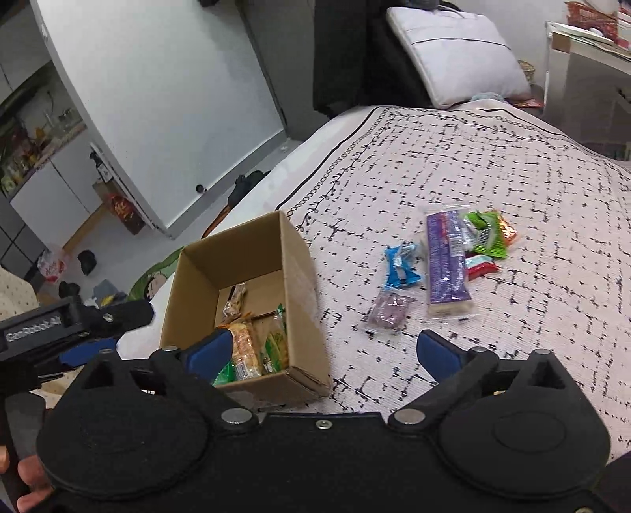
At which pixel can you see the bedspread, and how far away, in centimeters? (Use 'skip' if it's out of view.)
[513, 158], 40 centimetres

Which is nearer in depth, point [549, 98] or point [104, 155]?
Point [549, 98] is nearer.

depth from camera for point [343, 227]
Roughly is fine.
I'd estimate 41 centimetres.

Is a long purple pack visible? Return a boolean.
True

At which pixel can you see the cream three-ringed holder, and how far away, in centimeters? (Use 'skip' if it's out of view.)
skip

